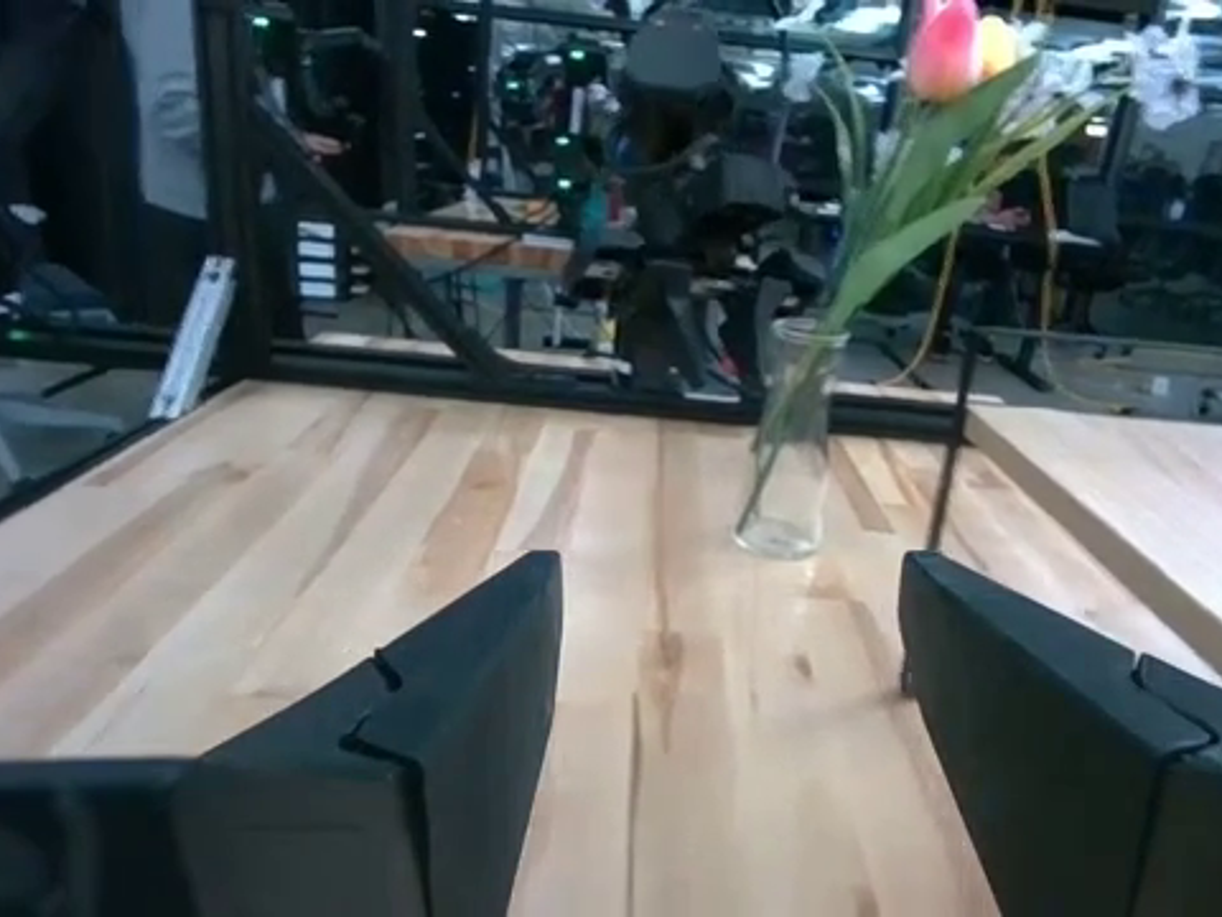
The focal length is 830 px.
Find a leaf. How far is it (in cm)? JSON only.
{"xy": [884, 258], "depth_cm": 44.4}
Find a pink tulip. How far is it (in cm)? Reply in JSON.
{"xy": [945, 62], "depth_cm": 37.8}
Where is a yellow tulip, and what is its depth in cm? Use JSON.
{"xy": [996, 47], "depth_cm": 37.9}
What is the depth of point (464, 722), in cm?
6.7
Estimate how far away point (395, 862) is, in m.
0.06
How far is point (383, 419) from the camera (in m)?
0.68
